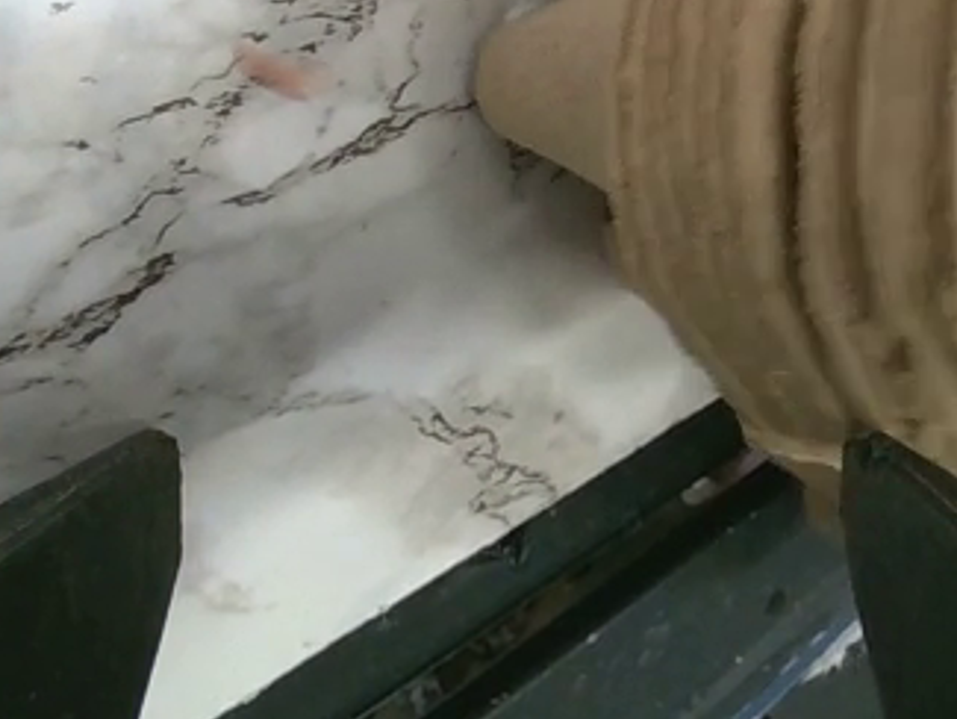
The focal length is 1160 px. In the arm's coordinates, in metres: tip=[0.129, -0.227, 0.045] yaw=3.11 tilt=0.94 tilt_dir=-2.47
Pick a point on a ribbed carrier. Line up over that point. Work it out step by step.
Ribbed carrier: pixel (934, 92)
Spot straight below the gripper: (337, 385)
Gap right in the image ≈ 0.012 m
Gap up in the image ≈ 0.049 m
Image right, in the arm's axes = (cos(yaw), sin(yaw)) = (cos(3.11), sin(3.11)) = (-1.000, 0.032)
Image up, in the arm's axes = (-sin(yaw), cos(yaw)) = (-0.032, -1.000)
Move = gap right × image right + gap up × image up = 0.012 × (-1.000, 0.032) + 0.049 × (-0.032, -1.000) = (-0.014, -0.049) m
New position = tip + move = (0.129, -0.227) + (-0.014, -0.049) = (0.115, -0.276) m
Length of the move = √((-0.014)² + (-0.049)²) = 0.051 m
Lined up before moving (within 0.02 m)? 0.051 ≥ 0.02, so no
